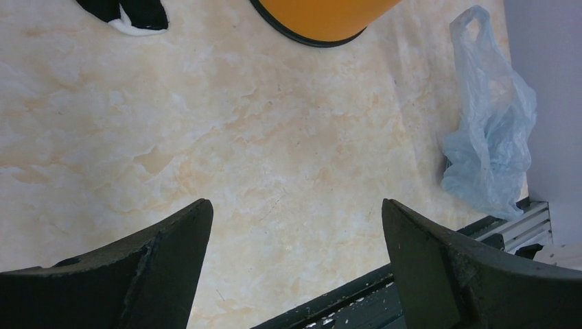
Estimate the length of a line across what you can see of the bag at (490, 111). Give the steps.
Actual size ≈ 28.8 cm
Endpoints: (485, 212), (494, 39)
Apparent size = √((494 - 485)² + (212 - 39)²) = 173 px
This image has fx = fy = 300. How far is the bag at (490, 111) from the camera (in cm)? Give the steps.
Depth = focal length · actual size / apparent size = 300 · 28.8 / 173 = 49.9 cm
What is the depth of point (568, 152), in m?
0.68
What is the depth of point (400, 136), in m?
0.52
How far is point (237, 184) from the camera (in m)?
0.39
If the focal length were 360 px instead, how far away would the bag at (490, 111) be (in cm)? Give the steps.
Depth = focal length · actual size / apparent size = 360 · 28.8 / 173 = 59.9 cm
